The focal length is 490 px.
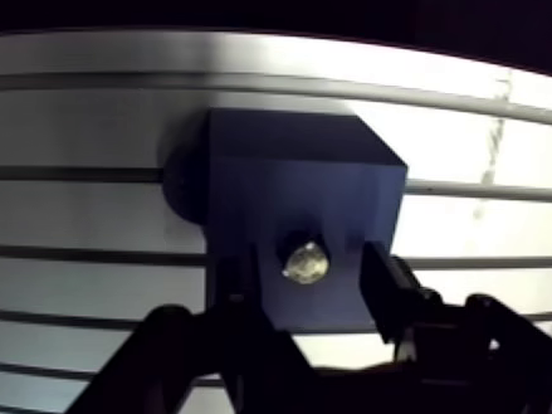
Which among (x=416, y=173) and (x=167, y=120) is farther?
(x=416, y=173)

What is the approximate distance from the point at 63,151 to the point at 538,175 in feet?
0.901

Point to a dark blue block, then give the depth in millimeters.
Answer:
[306, 212], 178 millimeters

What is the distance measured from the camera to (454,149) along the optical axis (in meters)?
0.253

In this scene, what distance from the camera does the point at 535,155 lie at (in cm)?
26.1

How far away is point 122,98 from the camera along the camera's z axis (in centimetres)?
22.2

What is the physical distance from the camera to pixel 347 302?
0.197 m

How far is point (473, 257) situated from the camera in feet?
0.952

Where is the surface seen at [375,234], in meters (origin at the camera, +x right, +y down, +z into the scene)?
(0.039, 0.011, 0.186)

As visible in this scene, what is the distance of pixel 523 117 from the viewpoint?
25.4 cm

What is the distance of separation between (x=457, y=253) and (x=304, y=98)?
13.8 centimetres

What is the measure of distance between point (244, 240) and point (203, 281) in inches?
3.99

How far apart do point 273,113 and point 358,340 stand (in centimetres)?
16.4

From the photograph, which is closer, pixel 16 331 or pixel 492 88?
pixel 492 88

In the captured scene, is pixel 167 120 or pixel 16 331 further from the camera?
pixel 16 331

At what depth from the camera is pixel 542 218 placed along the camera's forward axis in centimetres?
28.3

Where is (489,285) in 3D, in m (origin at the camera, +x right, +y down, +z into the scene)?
(0.146, 0.052, 0.302)

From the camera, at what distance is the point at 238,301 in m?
0.132
